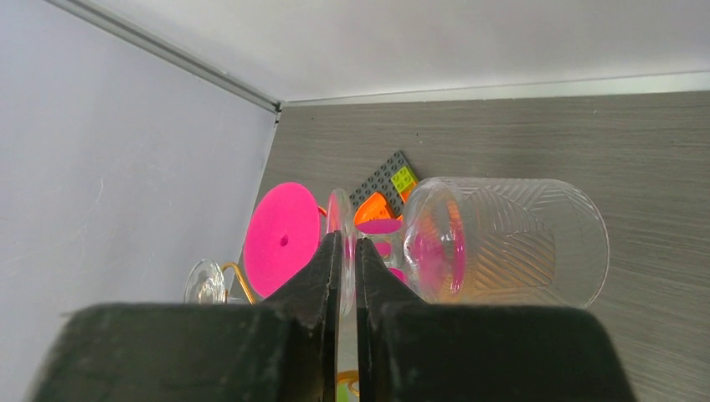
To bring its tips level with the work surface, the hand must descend 37.4 cm.
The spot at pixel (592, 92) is 0.0 cm above the work surface.
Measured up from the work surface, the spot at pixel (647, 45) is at 5.0 cm.
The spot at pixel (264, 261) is 34.0 cm above the work surface.
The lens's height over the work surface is 48.7 cm.
